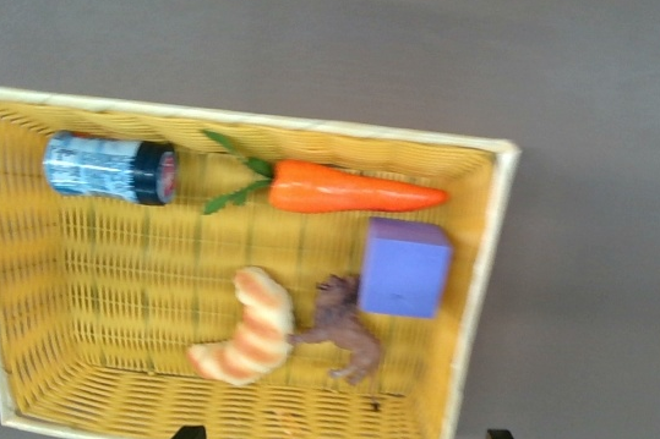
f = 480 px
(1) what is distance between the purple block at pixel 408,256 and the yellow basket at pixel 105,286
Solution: 0.277m
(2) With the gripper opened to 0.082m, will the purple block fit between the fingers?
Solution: yes
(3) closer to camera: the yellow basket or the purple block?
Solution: the purple block
